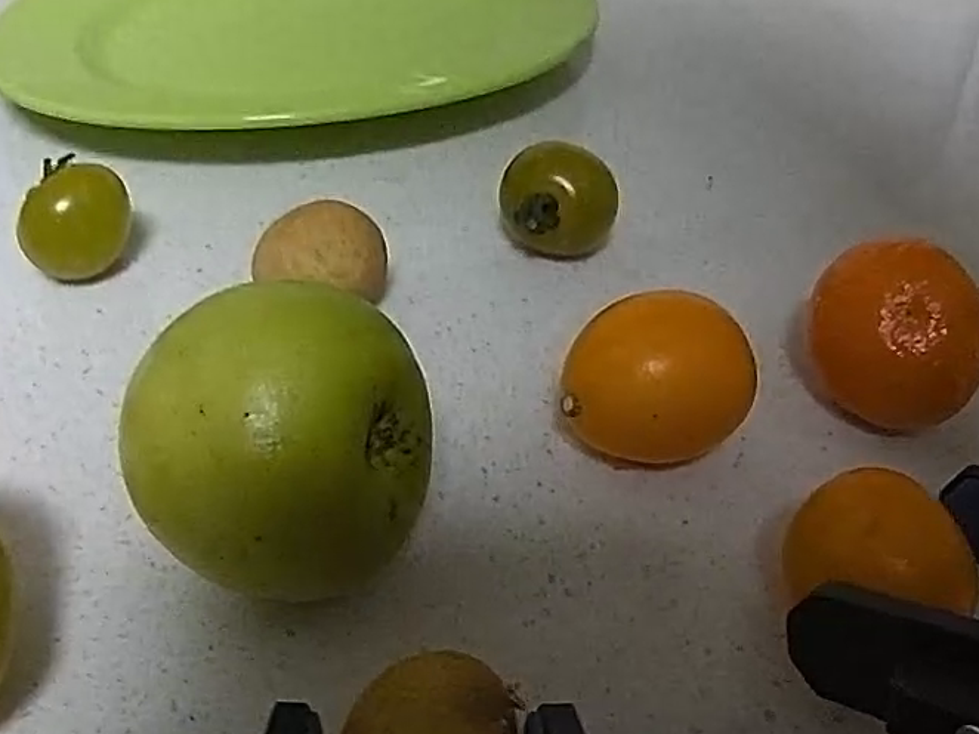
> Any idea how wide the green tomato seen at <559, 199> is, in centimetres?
2.8 centimeters
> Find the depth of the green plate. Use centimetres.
30.1 centimeters
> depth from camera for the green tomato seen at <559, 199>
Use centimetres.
19.8 centimeters
